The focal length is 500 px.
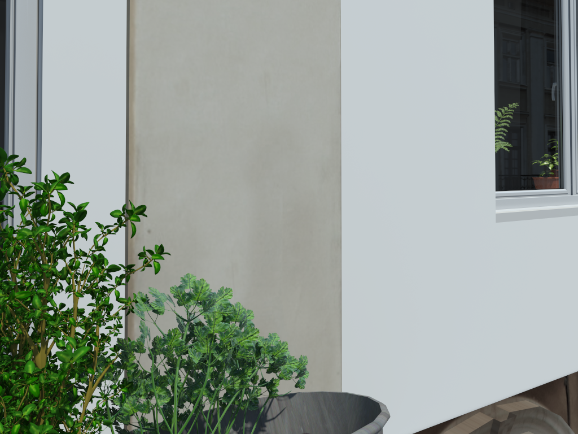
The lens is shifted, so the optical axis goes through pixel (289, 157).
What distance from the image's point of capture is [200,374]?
39cm

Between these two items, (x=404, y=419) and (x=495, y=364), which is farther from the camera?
(x=495, y=364)

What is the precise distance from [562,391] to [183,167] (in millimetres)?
2090

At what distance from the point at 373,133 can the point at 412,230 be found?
15.4 inches

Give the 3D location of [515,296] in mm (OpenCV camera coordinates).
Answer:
(960, 591, 2111)

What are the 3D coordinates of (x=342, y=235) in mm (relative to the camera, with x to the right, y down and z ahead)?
(177, 257, 1647)

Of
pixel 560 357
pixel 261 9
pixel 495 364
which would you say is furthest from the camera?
pixel 560 357

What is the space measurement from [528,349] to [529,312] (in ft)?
0.52

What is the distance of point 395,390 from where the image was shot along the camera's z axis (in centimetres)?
175

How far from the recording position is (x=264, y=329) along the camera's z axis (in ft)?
4.55

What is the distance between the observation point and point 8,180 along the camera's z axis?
29 cm

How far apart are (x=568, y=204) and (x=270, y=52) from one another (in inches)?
76.3

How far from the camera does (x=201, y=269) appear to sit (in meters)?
1.30

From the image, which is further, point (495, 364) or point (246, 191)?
point (495, 364)

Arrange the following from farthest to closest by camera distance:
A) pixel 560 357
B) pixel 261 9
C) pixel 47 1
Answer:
pixel 560 357 → pixel 261 9 → pixel 47 1

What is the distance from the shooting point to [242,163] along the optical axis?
4.47 ft

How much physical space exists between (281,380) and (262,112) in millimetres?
761

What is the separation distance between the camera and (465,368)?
194 cm

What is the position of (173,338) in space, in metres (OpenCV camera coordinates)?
(-0.08, 0.13, 0.35)

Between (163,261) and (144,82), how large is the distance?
450 mm

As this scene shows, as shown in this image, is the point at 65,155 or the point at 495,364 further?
the point at 495,364

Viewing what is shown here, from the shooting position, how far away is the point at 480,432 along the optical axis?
6.20ft

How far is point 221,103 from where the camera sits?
133cm
